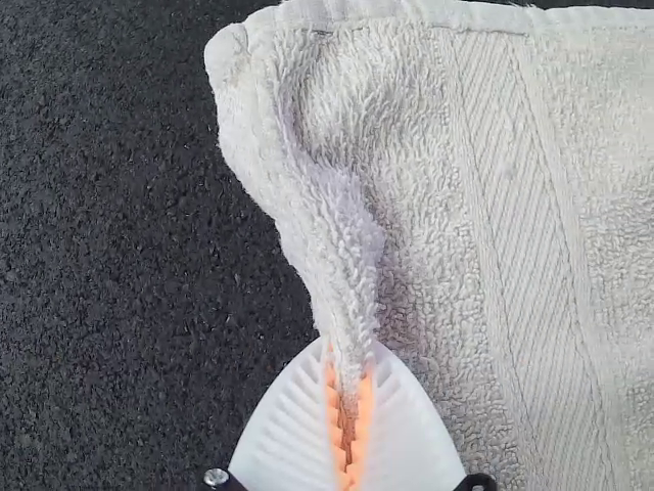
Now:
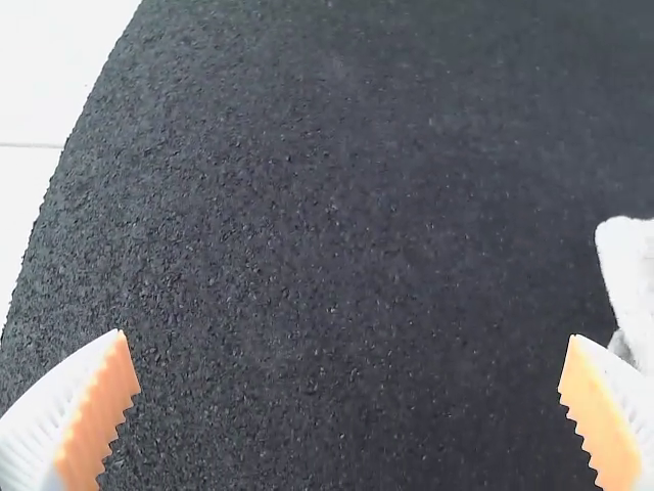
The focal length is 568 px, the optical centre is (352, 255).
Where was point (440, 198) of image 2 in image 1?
out of view
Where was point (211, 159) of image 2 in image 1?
out of view
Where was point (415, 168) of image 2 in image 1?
out of view
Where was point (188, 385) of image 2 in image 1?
out of view
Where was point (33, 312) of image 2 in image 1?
out of view
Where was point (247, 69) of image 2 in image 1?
out of view
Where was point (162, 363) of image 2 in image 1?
out of view
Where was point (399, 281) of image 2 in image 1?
out of view
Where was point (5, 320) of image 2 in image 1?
out of view
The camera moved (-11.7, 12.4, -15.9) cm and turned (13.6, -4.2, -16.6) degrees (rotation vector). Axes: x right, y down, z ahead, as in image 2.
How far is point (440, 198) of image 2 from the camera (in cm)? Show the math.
Match in image 1: out of view, so can't triangulate
Depth ~ 22.9 cm
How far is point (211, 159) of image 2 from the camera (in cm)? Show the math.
Match in image 1: out of view, so can't triangulate
Depth ~ 22.9 cm
